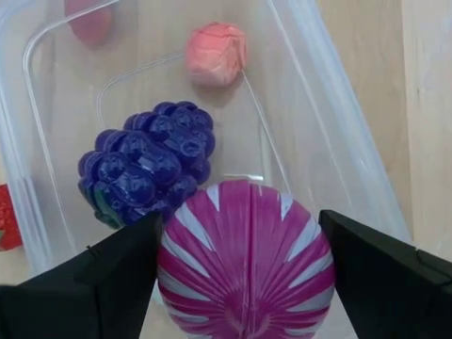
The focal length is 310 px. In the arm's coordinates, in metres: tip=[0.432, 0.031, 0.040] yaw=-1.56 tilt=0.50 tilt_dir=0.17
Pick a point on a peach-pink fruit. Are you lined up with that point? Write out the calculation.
Peach-pink fruit: pixel (216, 54)
Where the gripper would land: (240, 222)
Gap right in the image ~ -0.009 m
Gap up in the image ~ 0.071 m
Image right, in the arm's axes = (cos(yaw), sin(yaw)) = (cos(-1.56), sin(-1.56)) = (0.011, -1.000)
Image up, in the arm's axes = (-sin(yaw), cos(yaw)) = (1.000, 0.011)
Move = gap right * image right + gap up * image up = -0.009 * (0.011, -1.000) + 0.071 * (1.000, 0.011) = (0.071, 0.010) m
New position = tip + move = (0.432, 0.031) + (0.071, 0.010) = (0.503, 0.041) m
Distance to move = sqrt(0.071**2 + 0.010**2) = 0.072 m
Lined up (within 0.02 m)? 0.072 >= 0.02, so no
